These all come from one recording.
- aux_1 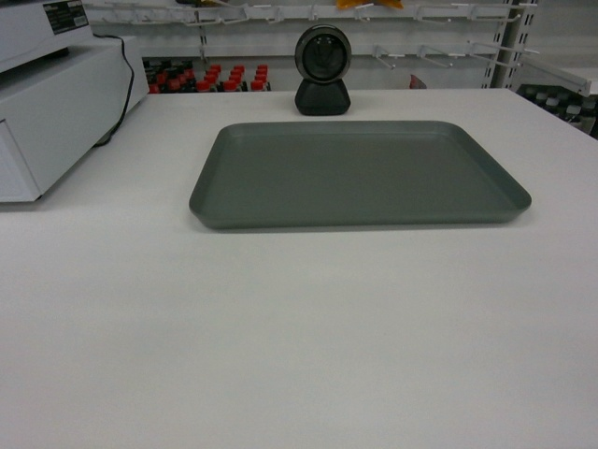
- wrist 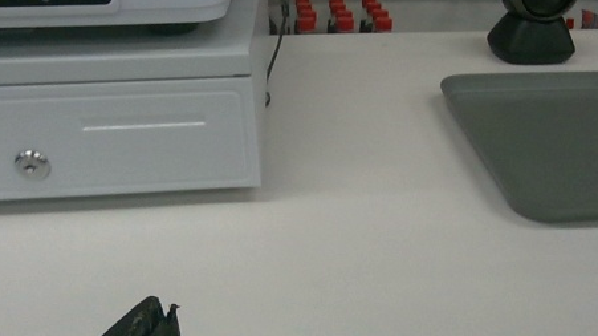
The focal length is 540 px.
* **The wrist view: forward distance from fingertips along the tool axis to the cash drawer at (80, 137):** 10 inches
